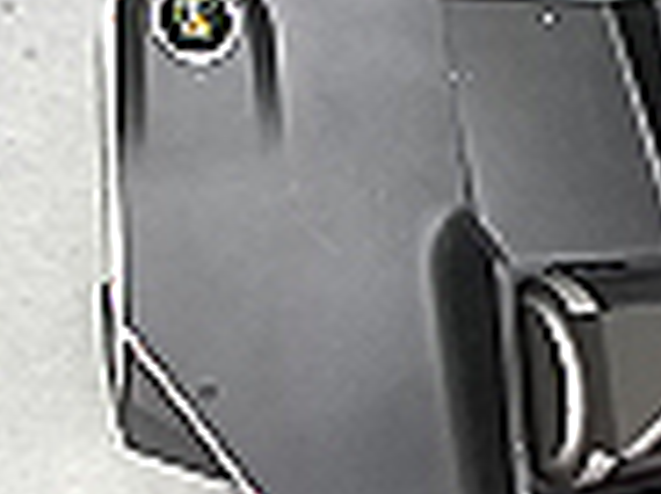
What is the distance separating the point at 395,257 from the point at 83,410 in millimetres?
427

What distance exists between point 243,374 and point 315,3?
0.256 metres

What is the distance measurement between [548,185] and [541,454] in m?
0.219

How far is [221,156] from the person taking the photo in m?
0.433

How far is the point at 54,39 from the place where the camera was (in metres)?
0.721

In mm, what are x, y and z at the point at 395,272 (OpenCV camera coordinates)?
(43, 16, 424)

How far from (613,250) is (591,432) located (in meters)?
0.199

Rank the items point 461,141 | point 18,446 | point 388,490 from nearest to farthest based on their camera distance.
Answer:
point 388,490, point 461,141, point 18,446

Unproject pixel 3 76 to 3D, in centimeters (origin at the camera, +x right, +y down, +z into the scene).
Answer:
(-32.3, -17.1, 71.4)

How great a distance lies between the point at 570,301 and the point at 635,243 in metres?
0.176

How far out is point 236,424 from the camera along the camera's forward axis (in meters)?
0.395

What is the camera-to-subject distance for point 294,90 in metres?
0.448

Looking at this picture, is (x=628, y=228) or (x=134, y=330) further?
(x=628, y=228)

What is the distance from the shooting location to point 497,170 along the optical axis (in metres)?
0.493

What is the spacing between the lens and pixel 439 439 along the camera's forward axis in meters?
0.399

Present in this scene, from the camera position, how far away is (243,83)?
443 mm

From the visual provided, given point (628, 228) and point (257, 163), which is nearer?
point (257, 163)

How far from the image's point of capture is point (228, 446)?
392mm

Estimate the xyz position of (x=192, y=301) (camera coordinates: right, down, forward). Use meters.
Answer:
(-0.081, 0.033, 0.409)

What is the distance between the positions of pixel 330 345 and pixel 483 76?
0.258 m

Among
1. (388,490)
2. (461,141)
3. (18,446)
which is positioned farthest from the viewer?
(18,446)

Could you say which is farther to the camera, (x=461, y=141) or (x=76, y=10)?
(x=76, y=10)

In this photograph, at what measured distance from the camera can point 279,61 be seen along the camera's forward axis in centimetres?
45.1
